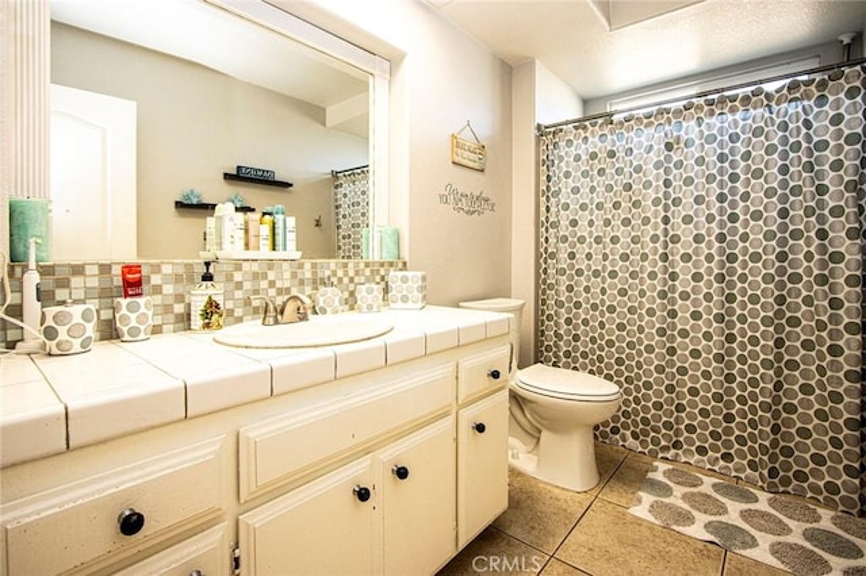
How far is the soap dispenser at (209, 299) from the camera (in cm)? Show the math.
Endpoints: (207, 260), (206, 329)
True size ≈ 20.3 cm
Size in the image = √((207 - 206)² + (329 - 260)²) = 69 px
Focal length ≈ 400 px
Depth = focal length · true size / size in the image = 400 · 20.3 / 69 = 117.7 cm
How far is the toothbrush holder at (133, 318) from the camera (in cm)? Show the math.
Endpoints: (133, 297), (133, 342)
True size ≈ 11.5 cm
Size in the image = 342 - 297 = 45 px
Depth = focal length · true size / size in the image = 400 · 11.5 / 45 = 102.2 cm
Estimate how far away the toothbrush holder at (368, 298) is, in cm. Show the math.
Endpoints: (368, 283), (368, 312)
True size ≈ 11.3 cm
Size in the image = 312 - 283 = 29 px
Depth = focal length · true size / size in the image = 400 · 11.3 / 29 = 155.9 cm
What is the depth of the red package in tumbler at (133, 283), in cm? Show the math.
Endpoints: (130, 263), (133, 297)
True size ≈ 9.0 cm
Size in the image = √((133 - 130)² + (297 - 263)²) = 34 px
Depth = focal length · true size / size in the image = 400 · 9.0 / 34 = 105.9 cm
